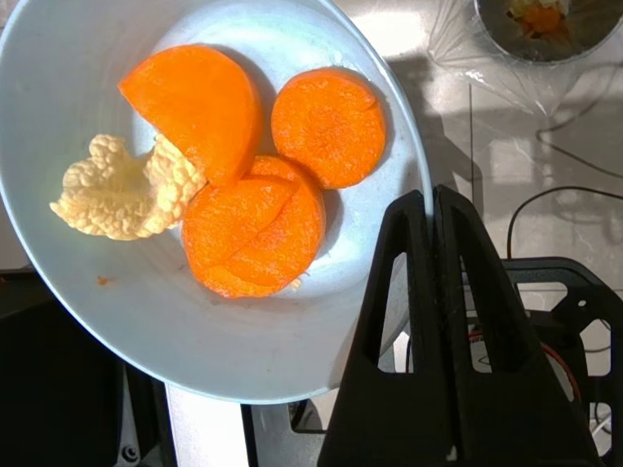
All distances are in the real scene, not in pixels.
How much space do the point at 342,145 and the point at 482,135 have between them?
0.906 metres

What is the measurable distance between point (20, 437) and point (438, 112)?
859 mm

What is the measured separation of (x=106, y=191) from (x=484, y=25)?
62.3 centimetres

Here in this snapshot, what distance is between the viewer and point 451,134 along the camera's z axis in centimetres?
99.4

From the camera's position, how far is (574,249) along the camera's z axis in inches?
39.07

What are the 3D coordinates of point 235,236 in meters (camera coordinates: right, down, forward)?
(-0.021, 0.001, 0.157)

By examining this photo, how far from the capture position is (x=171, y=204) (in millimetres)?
161

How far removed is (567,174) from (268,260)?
0.948 m

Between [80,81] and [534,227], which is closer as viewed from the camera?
[80,81]

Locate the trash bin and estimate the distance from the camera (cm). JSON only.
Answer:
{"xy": [556, 54], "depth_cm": 68.8}

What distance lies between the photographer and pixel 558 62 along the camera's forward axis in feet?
2.156

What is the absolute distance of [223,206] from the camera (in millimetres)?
155

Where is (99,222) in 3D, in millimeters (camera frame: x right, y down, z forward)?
(-57, -3, 154)

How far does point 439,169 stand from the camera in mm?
1017

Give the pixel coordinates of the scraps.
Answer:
(245, 167)

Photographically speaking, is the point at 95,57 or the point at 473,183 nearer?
the point at 95,57

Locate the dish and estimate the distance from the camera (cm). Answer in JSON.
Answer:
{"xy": [106, 21], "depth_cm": 14.4}

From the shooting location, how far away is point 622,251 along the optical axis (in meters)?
0.969

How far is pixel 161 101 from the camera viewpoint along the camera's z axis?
0.149m

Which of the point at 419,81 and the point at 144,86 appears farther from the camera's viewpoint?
the point at 419,81
